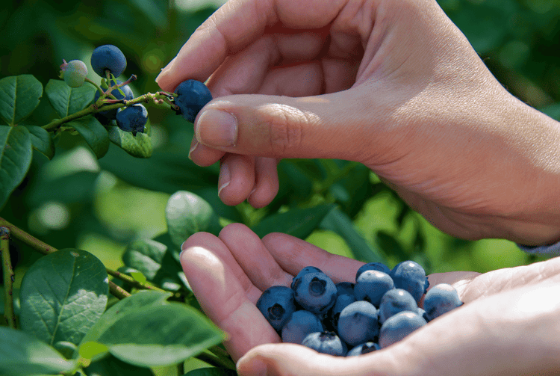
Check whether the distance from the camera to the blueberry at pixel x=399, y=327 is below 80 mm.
no
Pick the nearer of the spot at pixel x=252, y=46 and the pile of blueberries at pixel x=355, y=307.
pile of blueberries at pixel x=355, y=307
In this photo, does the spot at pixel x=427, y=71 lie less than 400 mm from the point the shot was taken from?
yes
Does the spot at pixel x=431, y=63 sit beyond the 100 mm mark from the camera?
yes
